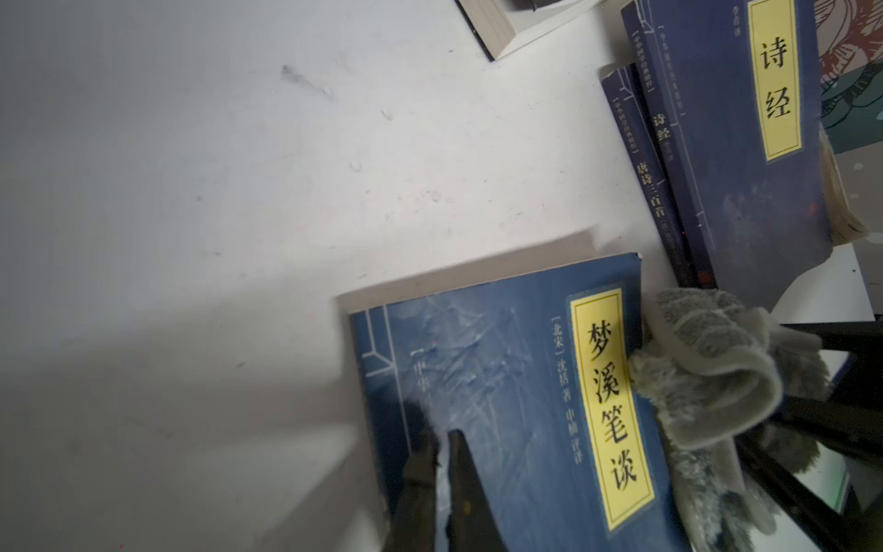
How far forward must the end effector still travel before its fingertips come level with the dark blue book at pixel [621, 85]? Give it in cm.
Around 14.0 centimeters to go.

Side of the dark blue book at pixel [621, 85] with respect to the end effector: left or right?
Right, I think.

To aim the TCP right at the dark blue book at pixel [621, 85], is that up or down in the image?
Needs to go up.

